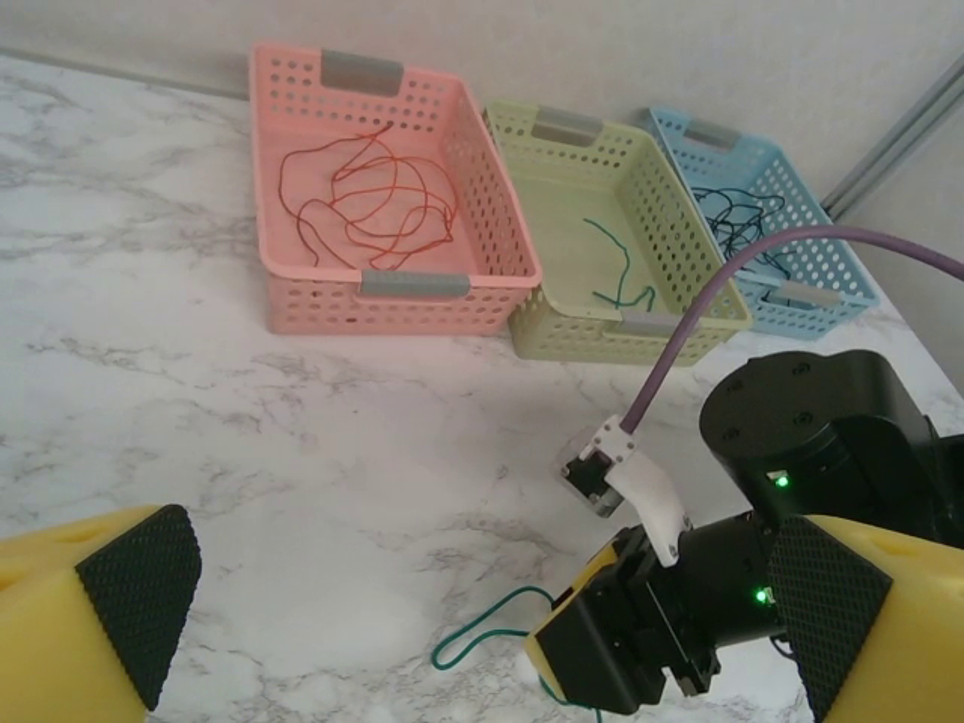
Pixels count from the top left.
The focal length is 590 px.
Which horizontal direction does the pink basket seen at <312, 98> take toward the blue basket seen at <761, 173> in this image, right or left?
right

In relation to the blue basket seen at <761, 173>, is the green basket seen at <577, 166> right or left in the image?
left

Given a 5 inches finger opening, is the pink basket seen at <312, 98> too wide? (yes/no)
yes

